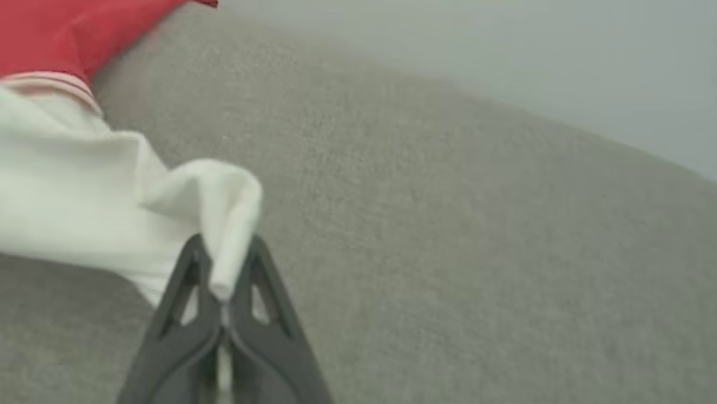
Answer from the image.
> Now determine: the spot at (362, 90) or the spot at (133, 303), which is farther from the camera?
the spot at (362, 90)
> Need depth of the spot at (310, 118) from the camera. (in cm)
26.4 centimeters
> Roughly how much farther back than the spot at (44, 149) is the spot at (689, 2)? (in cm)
33.0 centimeters
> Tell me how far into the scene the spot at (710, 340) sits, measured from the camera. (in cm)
26.2 centimeters
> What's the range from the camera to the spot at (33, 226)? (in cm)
13.2 centimeters
